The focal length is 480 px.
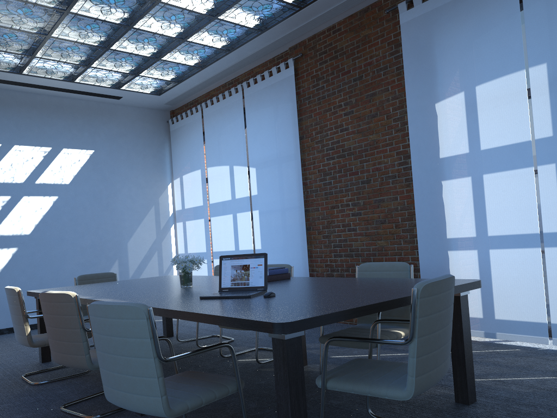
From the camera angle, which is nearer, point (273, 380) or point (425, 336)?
point (425, 336)

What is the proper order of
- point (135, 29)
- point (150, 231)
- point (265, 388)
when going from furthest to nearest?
point (150, 231)
point (135, 29)
point (265, 388)

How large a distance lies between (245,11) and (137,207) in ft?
15.4

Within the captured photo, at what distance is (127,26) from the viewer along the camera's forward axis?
19.9 feet

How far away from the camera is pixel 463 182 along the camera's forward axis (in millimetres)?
5032

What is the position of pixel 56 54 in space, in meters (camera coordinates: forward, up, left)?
(6.79, 2.44, 3.13)

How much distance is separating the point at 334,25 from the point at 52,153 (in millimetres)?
5266

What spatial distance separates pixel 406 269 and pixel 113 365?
2.41 m

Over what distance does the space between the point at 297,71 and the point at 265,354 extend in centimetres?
411

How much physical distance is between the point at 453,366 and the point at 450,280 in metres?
0.99

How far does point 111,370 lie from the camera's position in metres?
2.48

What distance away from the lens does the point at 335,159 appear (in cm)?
648

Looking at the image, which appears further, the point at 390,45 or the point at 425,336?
the point at 390,45

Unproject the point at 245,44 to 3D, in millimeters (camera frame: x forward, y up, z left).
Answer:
(6890, 2620, 478)

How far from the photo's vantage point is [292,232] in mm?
7087

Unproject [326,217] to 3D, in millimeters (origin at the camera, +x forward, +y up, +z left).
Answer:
(6661, 149, -658)

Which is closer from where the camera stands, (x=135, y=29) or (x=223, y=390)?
(x=223, y=390)

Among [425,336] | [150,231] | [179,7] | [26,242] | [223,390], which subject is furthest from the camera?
[150,231]

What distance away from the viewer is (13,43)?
6.34 metres

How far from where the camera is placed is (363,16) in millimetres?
6043

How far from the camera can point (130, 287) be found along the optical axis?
4848 mm

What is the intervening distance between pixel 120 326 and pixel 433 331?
61.1 inches

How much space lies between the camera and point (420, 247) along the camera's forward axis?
545 cm
